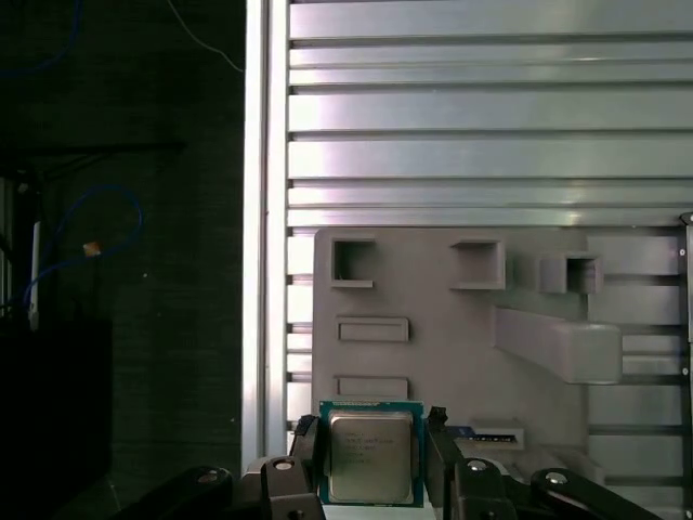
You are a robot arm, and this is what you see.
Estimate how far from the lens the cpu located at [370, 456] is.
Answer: 14.9 cm
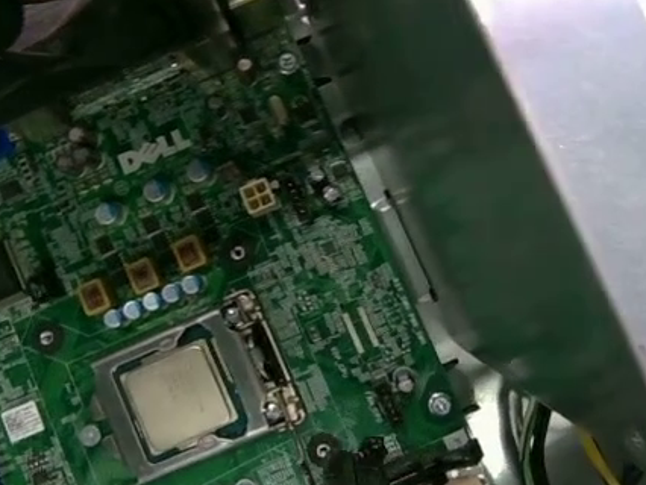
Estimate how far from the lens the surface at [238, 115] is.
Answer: 21.6 cm
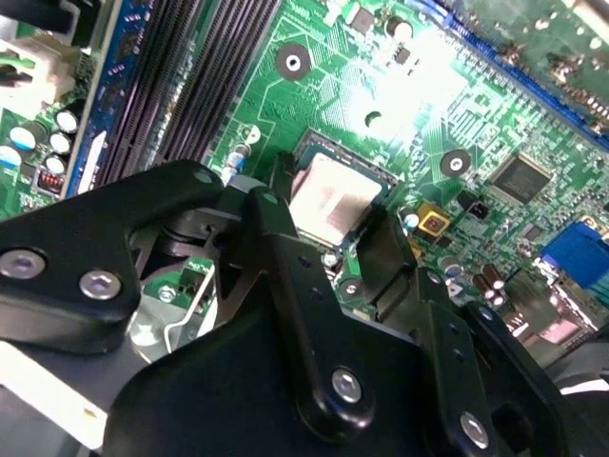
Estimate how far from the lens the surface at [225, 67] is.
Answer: 12.5 cm
